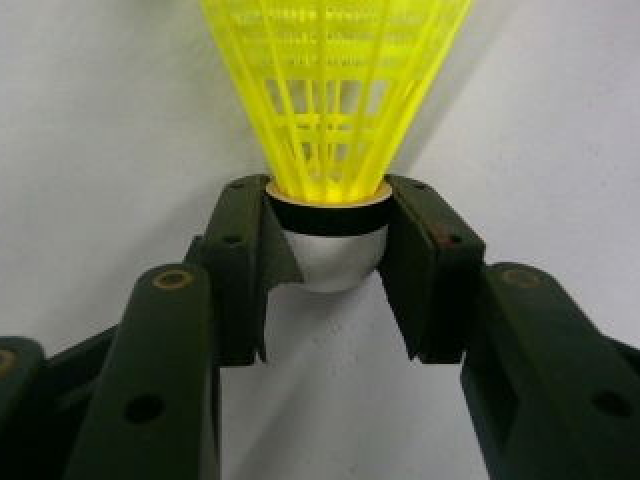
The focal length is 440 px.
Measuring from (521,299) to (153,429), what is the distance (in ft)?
0.18

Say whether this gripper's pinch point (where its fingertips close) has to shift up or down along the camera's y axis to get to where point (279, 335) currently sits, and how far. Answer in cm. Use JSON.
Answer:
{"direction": "down", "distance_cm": 2.9}

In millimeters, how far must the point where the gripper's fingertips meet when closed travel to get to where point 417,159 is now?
31

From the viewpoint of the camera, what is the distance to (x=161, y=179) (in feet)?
0.34

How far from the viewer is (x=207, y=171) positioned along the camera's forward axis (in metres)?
0.10

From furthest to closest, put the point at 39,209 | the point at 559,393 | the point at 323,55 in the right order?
the point at 39,209 > the point at 323,55 > the point at 559,393

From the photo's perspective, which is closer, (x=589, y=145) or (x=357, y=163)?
(x=357, y=163)

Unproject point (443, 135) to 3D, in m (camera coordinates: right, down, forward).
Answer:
(0.032, -0.028, 0.116)

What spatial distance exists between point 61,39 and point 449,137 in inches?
3.80

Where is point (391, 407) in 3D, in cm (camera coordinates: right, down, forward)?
(2.0, 4.6, 12.1)

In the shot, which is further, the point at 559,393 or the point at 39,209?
the point at 39,209

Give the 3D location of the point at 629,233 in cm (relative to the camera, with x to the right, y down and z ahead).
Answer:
(9.2, -0.2, 13.2)

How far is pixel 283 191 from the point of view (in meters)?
0.09

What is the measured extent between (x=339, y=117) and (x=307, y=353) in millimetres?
62

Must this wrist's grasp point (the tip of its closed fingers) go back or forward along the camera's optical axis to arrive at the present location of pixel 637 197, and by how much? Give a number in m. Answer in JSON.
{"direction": "forward", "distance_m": 0.024}

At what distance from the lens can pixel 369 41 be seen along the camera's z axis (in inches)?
3.01

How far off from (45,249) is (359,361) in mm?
83

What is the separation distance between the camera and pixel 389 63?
0.259 ft

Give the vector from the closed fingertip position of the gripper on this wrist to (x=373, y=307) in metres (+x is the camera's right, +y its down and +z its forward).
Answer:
(0.014, 0.022, 0.009)

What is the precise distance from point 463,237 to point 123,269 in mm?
77

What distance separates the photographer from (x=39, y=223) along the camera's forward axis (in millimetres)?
97

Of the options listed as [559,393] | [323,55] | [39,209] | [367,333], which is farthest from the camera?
[367,333]

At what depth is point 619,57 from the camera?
0.412 feet

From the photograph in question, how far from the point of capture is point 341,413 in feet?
0.39

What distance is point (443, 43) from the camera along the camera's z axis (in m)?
0.08

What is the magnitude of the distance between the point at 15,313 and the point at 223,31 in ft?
0.26

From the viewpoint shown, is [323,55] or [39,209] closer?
[323,55]
